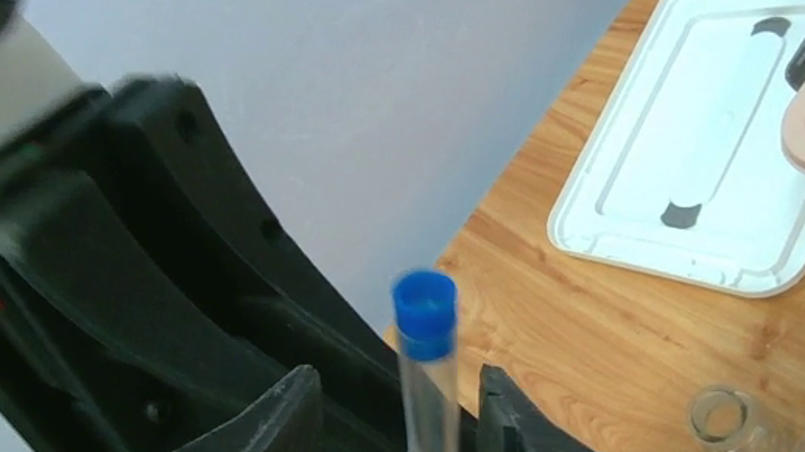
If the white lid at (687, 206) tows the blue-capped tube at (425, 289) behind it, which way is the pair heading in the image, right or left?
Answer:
right
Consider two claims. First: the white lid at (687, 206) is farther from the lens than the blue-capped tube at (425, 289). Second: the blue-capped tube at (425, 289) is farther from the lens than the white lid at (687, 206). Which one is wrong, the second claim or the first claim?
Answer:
the second claim
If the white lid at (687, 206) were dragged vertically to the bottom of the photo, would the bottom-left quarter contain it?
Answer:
no
